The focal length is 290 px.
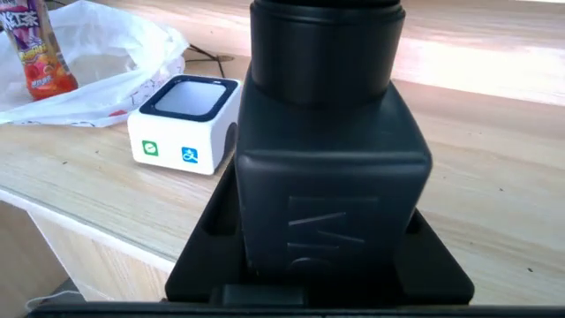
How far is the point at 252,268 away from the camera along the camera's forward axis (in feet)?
0.240

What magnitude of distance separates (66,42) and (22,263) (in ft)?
3.148

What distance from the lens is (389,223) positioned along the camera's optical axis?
2.46 inches

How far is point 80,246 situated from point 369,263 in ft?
1.053

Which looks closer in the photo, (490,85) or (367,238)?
(367,238)

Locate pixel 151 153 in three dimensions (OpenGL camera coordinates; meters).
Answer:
(-0.137, 0.009, -0.311)

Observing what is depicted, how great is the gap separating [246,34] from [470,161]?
0.507 meters

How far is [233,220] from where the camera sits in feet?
0.283

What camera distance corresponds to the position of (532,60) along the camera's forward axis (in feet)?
1.518

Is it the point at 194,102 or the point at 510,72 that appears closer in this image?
the point at 194,102

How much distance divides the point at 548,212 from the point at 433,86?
1.054 feet

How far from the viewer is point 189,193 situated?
0.966 feet

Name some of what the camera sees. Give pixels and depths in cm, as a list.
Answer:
- scanner (184, 124): 28.8 cm
- black pump bottle (327, 177): 5.5 cm

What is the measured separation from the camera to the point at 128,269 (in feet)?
0.914

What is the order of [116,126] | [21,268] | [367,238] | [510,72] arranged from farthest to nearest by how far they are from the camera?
[21,268] → [510,72] → [116,126] → [367,238]

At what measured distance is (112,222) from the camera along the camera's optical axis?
0.868ft

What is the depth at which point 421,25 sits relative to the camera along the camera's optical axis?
1.629 ft

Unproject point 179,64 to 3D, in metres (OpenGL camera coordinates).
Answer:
(-0.170, 0.166, -0.493)
